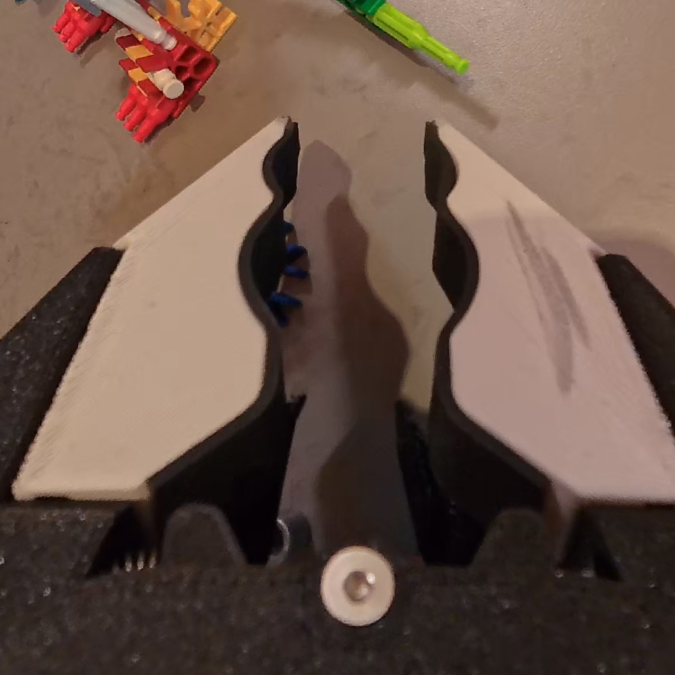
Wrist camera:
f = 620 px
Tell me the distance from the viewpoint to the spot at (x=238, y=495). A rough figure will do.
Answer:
Somewhere near 8 centimeters.
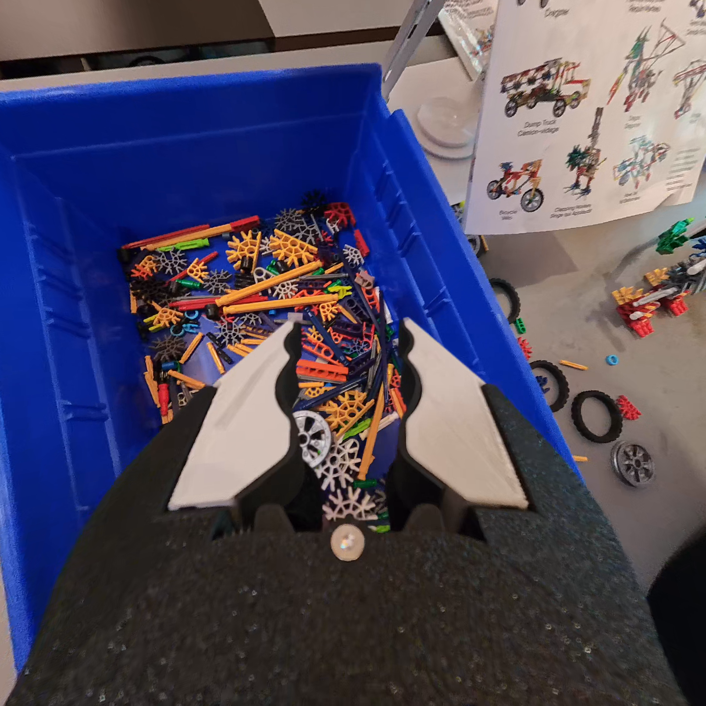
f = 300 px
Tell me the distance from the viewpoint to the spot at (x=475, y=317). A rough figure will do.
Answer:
Somewhere near 16 centimeters.
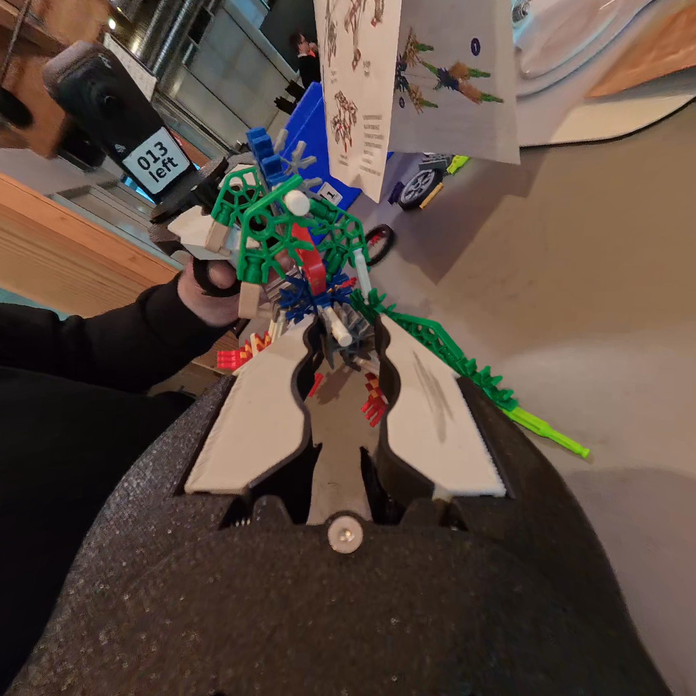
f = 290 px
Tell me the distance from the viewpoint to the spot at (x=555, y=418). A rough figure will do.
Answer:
Somewhere near 12 centimeters.
